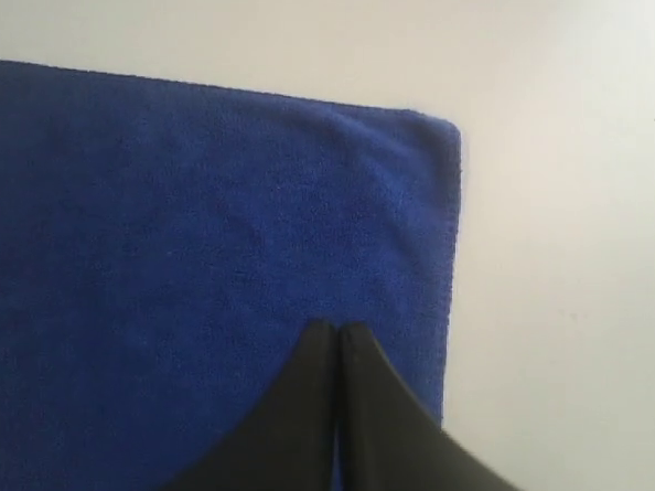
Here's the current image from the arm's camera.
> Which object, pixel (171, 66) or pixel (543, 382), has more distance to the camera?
pixel (171, 66)
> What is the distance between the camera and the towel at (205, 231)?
25.5 cm
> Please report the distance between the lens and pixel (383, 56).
29.1 cm
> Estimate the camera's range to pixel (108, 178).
26.1 cm
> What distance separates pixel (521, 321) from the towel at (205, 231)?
15.1 cm
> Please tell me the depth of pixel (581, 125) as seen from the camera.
28.4 cm
